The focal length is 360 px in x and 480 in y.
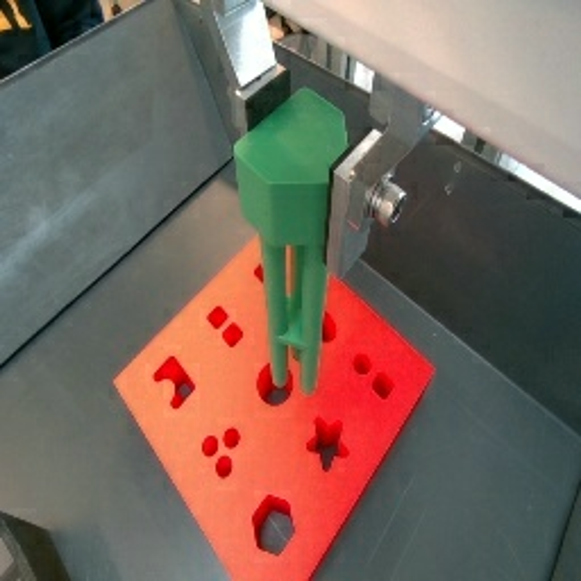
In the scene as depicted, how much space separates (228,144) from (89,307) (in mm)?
274

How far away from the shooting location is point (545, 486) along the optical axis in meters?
0.337

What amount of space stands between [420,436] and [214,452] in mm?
209

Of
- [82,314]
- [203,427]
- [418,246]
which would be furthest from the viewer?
[82,314]

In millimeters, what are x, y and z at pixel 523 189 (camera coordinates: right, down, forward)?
(188, -59, 275)

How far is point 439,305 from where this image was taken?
1.333 feet

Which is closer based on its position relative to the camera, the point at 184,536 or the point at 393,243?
the point at 184,536

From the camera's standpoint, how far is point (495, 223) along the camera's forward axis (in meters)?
0.305

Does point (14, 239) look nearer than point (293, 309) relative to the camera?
No

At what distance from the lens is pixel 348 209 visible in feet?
0.394

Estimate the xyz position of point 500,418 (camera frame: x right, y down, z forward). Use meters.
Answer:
(0.227, 0.101, 0.368)

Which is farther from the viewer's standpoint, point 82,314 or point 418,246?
point 82,314

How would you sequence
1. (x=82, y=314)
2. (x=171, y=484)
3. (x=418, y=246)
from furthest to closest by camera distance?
(x=82, y=314) > (x=418, y=246) > (x=171, y=484)

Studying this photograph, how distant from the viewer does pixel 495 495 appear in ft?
1.101

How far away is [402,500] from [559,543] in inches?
5.38

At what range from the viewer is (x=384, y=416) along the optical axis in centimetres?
32.4

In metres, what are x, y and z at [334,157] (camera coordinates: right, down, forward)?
(0.019, -0.037, 0.131)

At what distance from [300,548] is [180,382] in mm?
177

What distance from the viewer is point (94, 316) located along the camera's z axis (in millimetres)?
444

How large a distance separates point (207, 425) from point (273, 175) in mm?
246

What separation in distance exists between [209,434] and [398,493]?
186 mm

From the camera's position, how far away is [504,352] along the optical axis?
0.372 m

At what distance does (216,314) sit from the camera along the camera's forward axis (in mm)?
389
